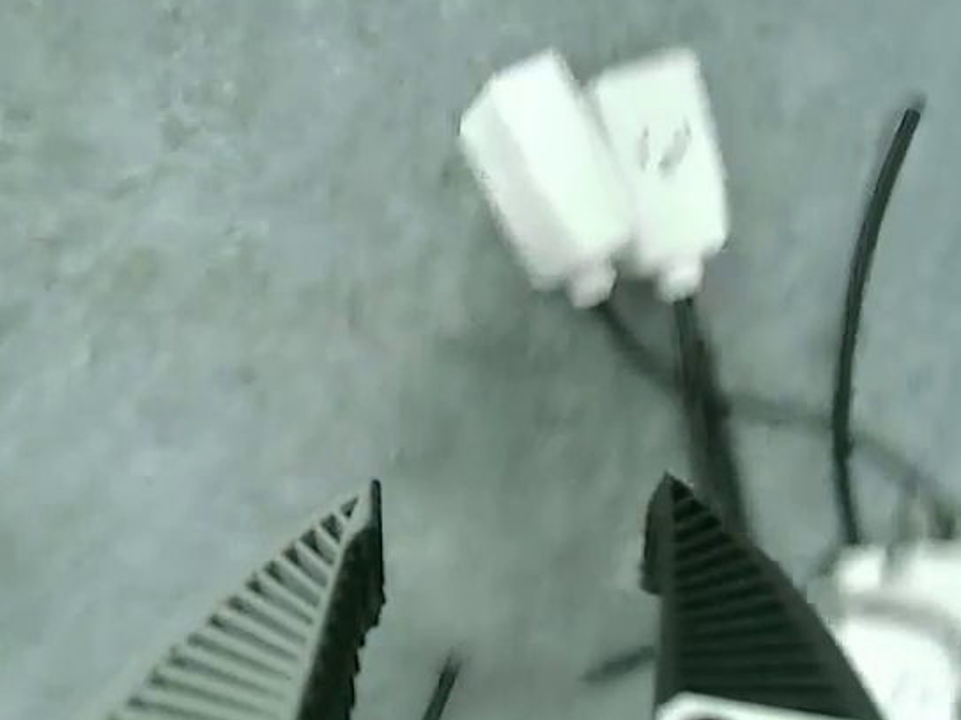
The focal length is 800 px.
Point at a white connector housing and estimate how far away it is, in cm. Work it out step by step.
Position in the image: (650, 101)
Endpoints: (641, 60), (692, 293)
Size in the image = √((692 - 641)² + (293 - 60)²) = 239 px
True size ≈ 6.2 cm
Distance = focal length · true size / size in the image = 800 · 6.2 / 239 = 20.8 cm
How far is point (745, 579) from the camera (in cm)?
9.8
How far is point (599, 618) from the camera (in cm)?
21.7
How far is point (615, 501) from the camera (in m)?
0.220
